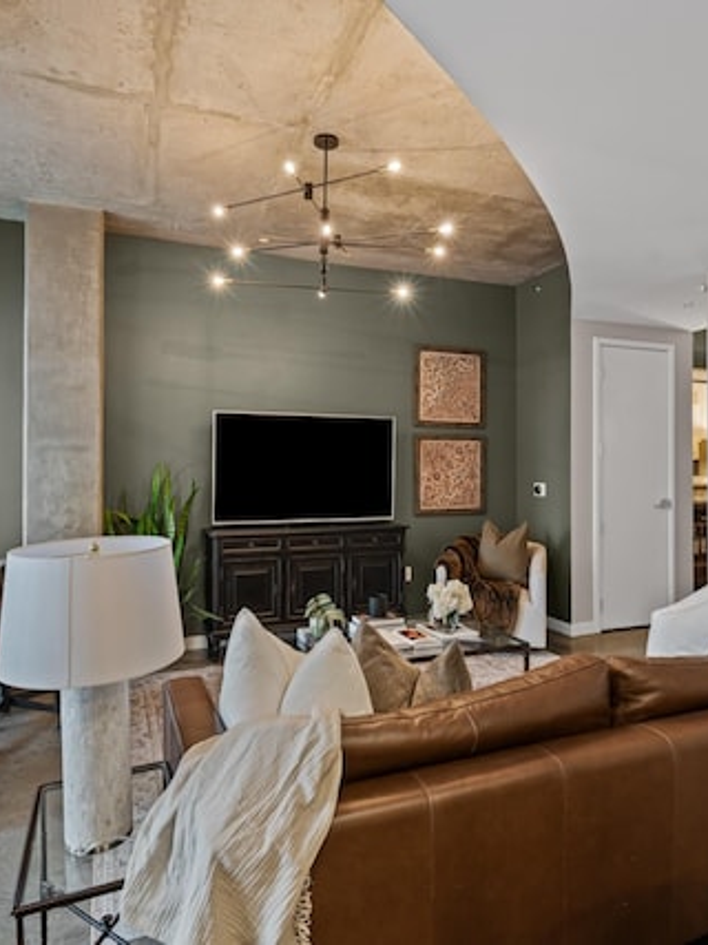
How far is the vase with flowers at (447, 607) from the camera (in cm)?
361.7
